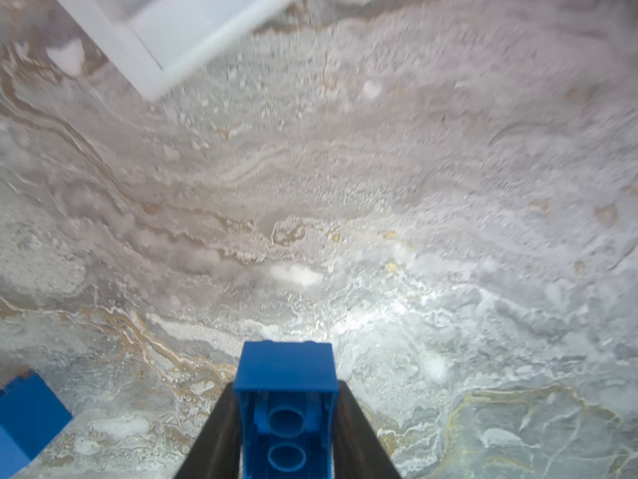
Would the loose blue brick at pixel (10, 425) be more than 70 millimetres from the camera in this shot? yes
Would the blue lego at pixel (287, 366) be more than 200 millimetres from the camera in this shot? no
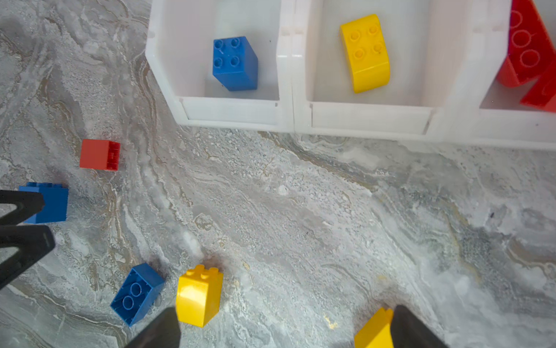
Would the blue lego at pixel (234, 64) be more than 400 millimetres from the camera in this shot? no
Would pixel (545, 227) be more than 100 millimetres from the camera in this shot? yes
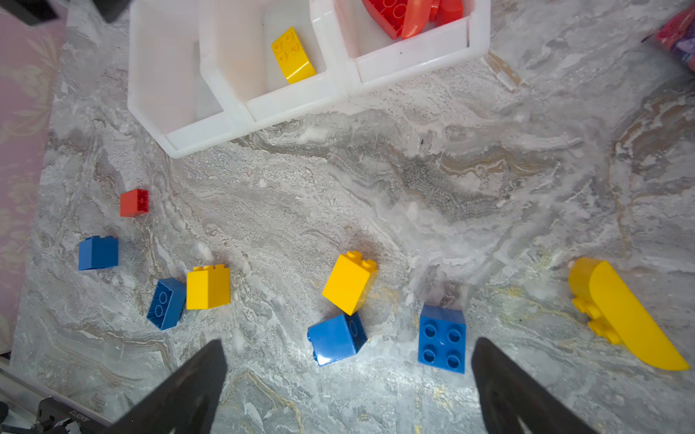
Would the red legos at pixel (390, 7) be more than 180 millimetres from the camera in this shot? yes
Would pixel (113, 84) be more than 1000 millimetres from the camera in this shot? no
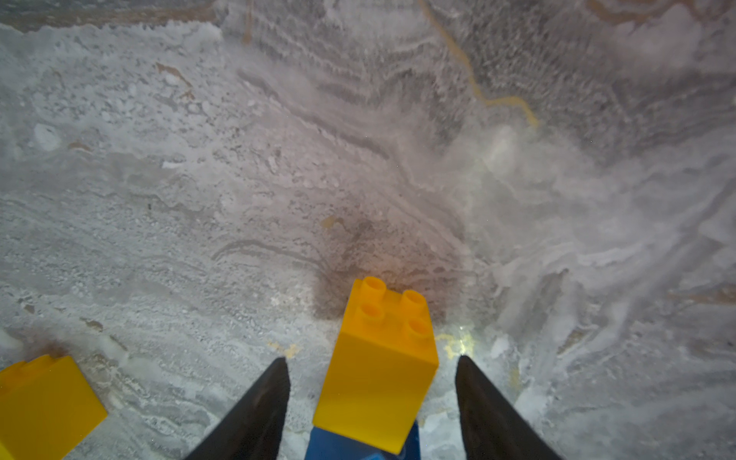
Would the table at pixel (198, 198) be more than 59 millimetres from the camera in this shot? yes
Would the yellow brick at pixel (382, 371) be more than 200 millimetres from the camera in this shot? no
